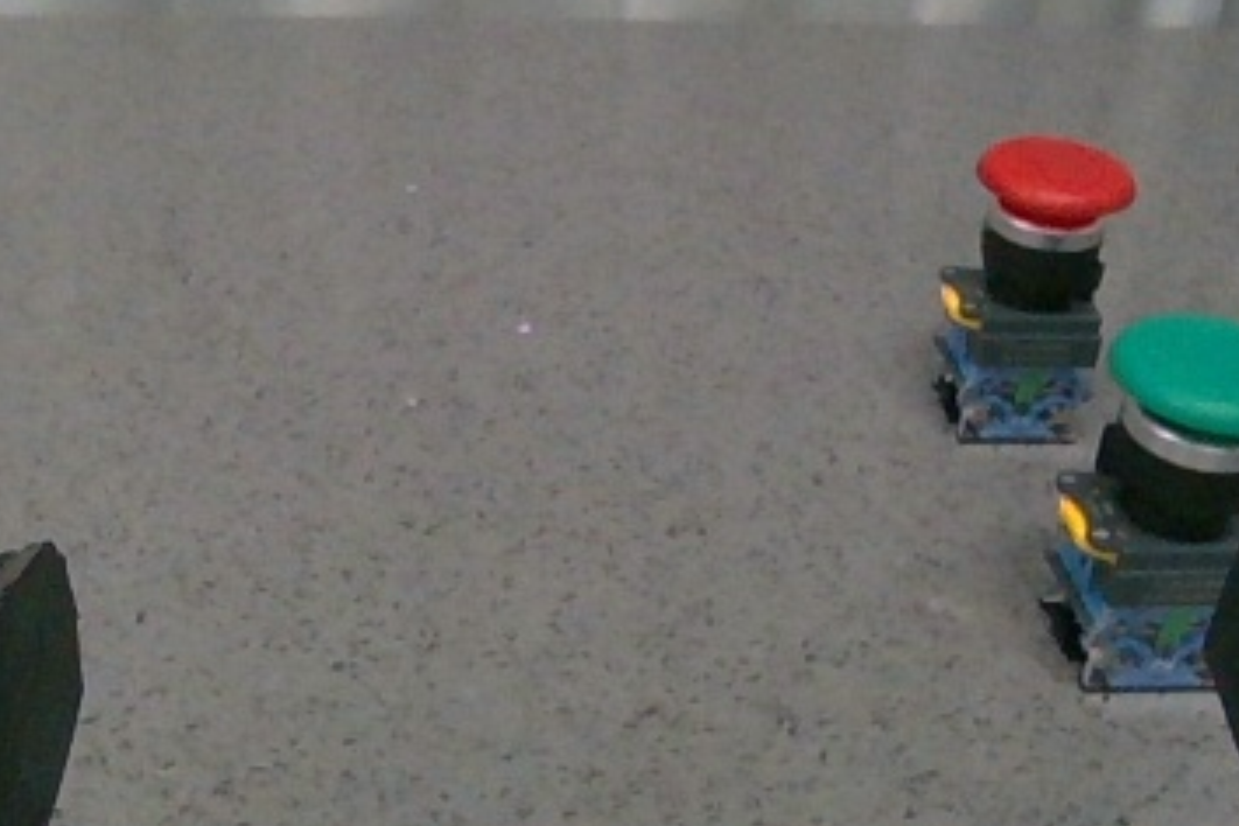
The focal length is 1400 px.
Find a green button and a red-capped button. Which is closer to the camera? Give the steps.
Green button: pixel (1209, 376), depth ≈ 27.0 cm
Red-capped button: pixel (1051, 183), depth ≈ 34.2 cm
Compare the depths: 27.0 < 34.2
Closer to the camera: green button
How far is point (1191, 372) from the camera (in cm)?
27.1
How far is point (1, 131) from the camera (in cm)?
55.7
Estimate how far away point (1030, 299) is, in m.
0.36
